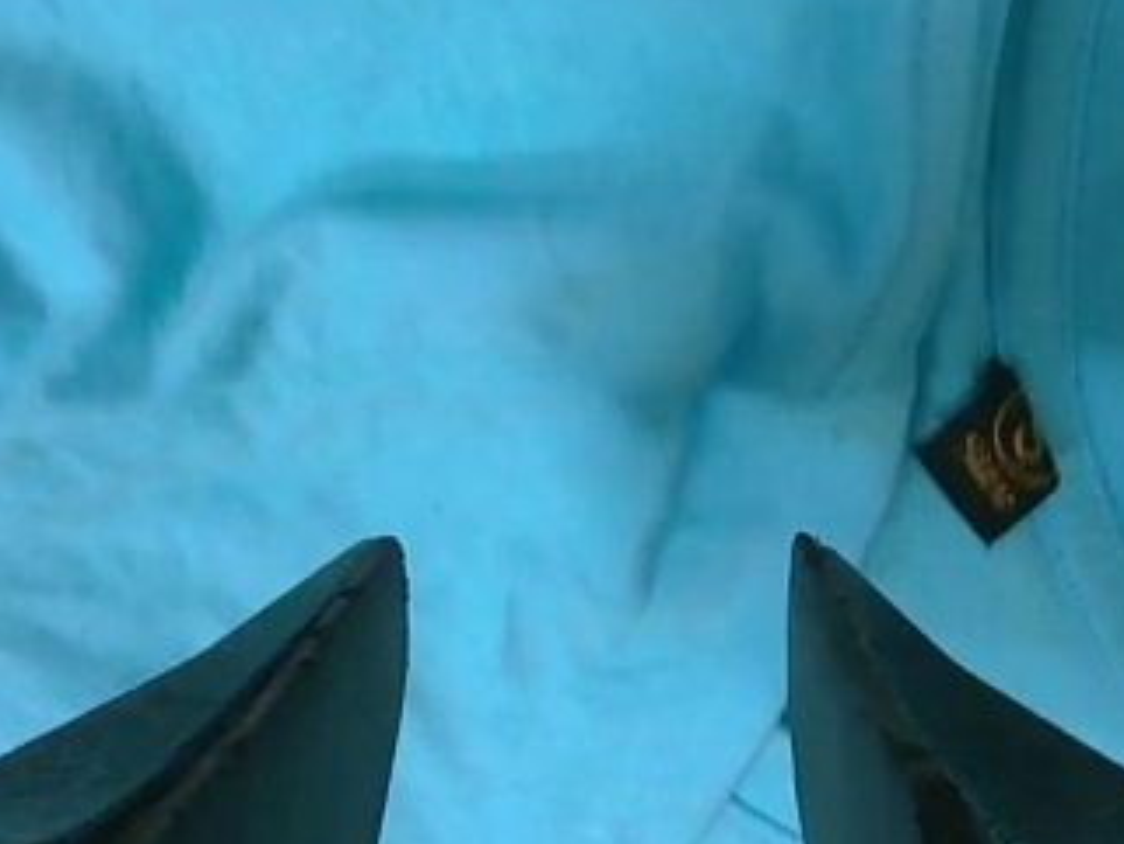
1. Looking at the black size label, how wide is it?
15 mm.
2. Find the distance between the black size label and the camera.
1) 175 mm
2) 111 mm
1
